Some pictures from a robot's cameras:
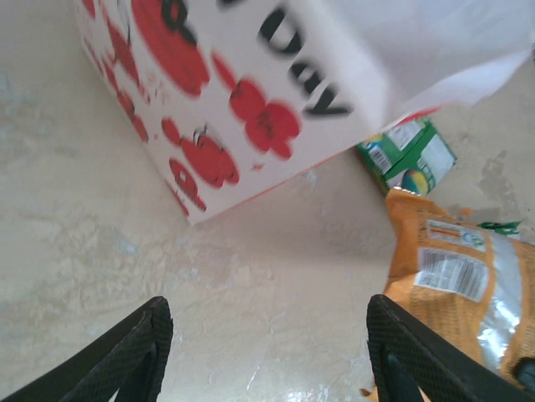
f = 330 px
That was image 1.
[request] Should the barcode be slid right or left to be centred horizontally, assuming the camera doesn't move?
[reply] Left.
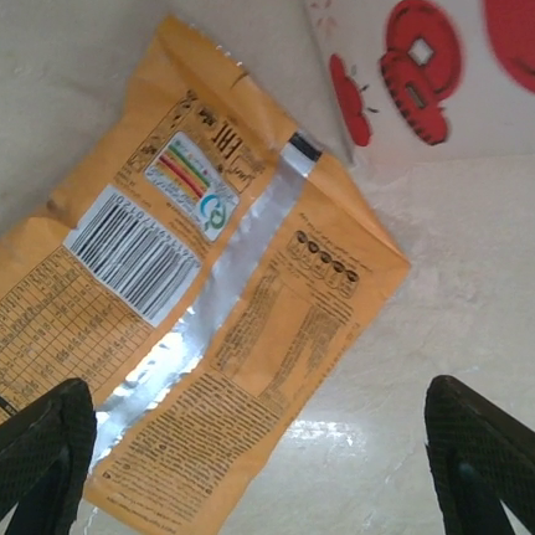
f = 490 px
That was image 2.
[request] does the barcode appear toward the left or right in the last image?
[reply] Left.
